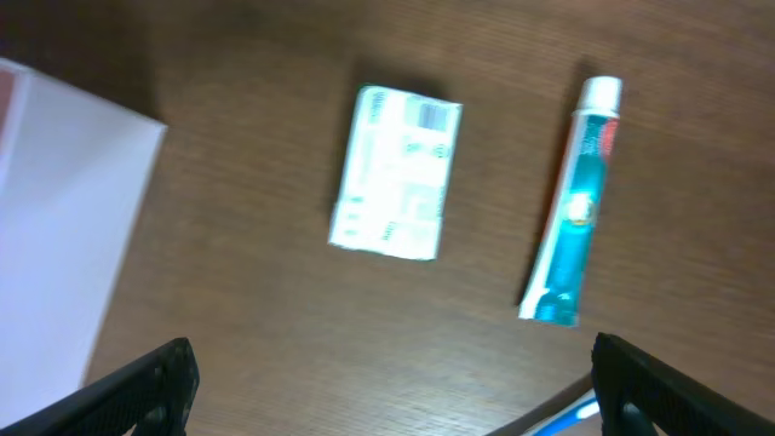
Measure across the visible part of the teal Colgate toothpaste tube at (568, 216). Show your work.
True size ≈ 14.6 cm
Edges: (547, 321), (596, 78)
Size in the image = sqrt((596 - 547)^2 + (321 - 78)^2) = 248 px
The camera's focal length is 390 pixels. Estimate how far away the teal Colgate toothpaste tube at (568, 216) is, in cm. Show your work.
Depth = focal length * true size / size in the image = 390 * 14.6 / 248 = 23.0 cm
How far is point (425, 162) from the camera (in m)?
0.211
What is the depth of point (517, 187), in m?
0.243
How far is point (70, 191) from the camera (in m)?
0.169
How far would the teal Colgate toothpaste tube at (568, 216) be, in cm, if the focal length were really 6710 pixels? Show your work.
Depth = focal length * true size / size in the image = 6710 * 14.6 / 248 = 395.0 cm
